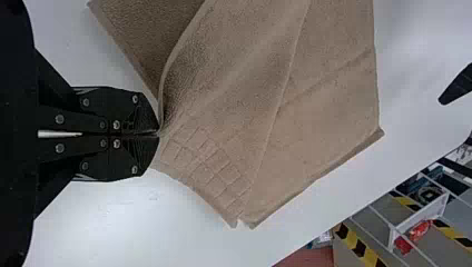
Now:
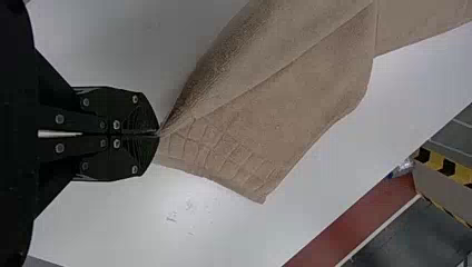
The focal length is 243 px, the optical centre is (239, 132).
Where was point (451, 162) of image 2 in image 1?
[363, 245]
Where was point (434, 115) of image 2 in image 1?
[310, 225]
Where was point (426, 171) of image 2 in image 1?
[343, 248]
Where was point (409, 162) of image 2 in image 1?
[328, 236]
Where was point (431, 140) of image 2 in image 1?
[351, 219]
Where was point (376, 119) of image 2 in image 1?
[245, 225]
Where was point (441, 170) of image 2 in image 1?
[354, 250]
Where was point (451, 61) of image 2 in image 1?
[325, 183]
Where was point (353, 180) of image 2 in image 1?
out of view
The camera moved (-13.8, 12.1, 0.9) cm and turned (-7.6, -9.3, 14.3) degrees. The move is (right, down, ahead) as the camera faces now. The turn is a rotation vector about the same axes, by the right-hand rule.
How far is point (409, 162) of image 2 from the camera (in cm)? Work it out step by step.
In image 1: (328, 236)
Lens distortion: small
Corrected for the turn = (328, 236) rotated by (7.6, 9.3, -14.3) degrees = (391, 176)
Parallax in x = 391 − 409 = -18 px
Pixels from centre = 391 − 239 = 152 px
Depth = (focal length × move right − pixels from centre × move ahead) ÷ parallax = (243 × (-13.8) − 152 × 0.9) ÷ (-18) = (-3353.4 − 136.8) ÷ (-18) = -3490.2 ÷ (-18) = 193.9 cm
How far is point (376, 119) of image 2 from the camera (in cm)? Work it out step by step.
In image 1: (245, 225)
Lens distortion: small
Corrected for the turn = (245, 225) rotated by (7.6, 9.3, -14.3) degrees = (302, 183)
Parallax in x = 302 − 376 = -74 px
Pixels from centre = 302 − 239 = 63 px
Depth = (focal length × move right − pixels from centre × move ahead) ÷ parallax = (243 × (-13.8) − 63 × 0.9) ÷ (-74) = (-3353.4 − 56.7) ÷ (-74) = -3410.1 ÷ (-74) = 46.1 cm
